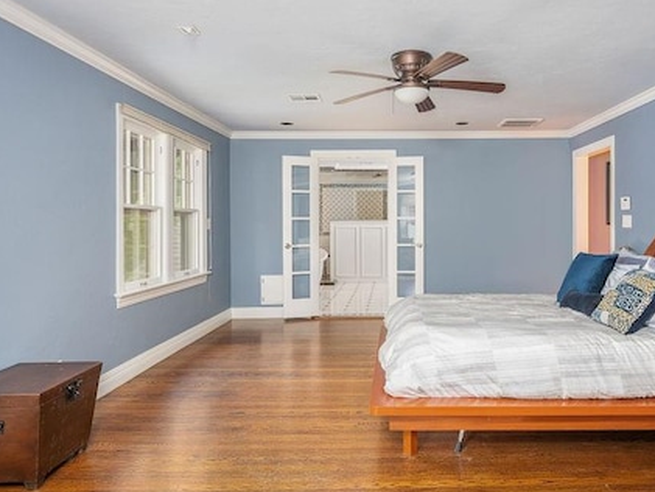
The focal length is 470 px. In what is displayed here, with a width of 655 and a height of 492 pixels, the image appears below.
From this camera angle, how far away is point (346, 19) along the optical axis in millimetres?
2584

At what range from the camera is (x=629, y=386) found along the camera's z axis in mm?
2176

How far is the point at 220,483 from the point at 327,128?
13.6 ft

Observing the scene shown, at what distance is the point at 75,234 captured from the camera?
3286 mm

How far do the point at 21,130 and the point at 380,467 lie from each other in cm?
264

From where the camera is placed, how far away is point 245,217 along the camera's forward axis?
6.09 m

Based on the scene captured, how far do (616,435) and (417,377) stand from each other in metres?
1.26

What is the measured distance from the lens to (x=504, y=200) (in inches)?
222

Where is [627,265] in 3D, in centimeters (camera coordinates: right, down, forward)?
(216, 14, 310)

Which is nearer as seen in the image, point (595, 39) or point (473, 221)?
point (595, 39)

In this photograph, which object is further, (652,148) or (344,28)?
(652,148)

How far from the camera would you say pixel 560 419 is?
2.28 metres

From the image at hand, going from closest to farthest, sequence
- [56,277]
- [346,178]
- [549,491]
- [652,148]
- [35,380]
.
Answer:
[549,491] → [35,380] → [56,277] → [652,148] → [346,178]

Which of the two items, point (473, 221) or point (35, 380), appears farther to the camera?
point (473, 221)

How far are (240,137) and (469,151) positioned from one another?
113 inches

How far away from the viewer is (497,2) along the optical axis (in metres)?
2.29

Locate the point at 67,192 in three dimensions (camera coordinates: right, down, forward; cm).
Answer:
(-160, -35, 320)

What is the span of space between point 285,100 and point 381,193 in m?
6.24

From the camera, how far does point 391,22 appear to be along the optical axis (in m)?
2.59

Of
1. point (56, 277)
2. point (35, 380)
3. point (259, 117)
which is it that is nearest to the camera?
point (35, 380)

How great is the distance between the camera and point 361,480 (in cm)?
226

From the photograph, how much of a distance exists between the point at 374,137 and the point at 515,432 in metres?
3.99

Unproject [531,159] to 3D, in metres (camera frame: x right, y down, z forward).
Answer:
(2.57, -1.09, 5.56)
